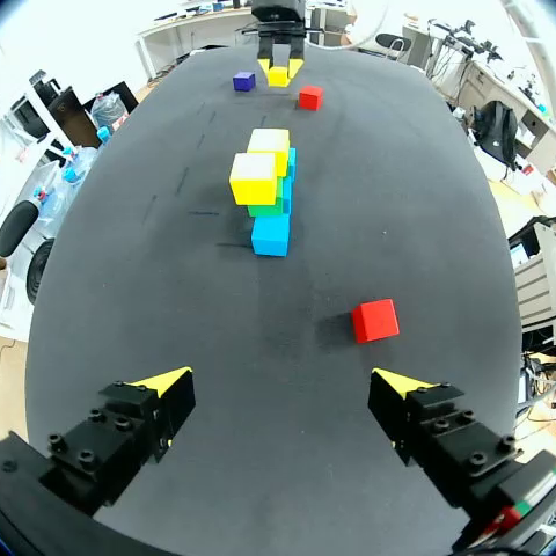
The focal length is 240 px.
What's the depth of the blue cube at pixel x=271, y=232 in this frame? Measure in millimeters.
208
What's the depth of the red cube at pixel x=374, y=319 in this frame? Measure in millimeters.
186
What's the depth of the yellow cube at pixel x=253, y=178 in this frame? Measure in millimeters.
157
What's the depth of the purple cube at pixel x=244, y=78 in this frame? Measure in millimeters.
310
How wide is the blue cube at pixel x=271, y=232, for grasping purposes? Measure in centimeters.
3.2
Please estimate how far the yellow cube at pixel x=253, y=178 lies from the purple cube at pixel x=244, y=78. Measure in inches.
12.9
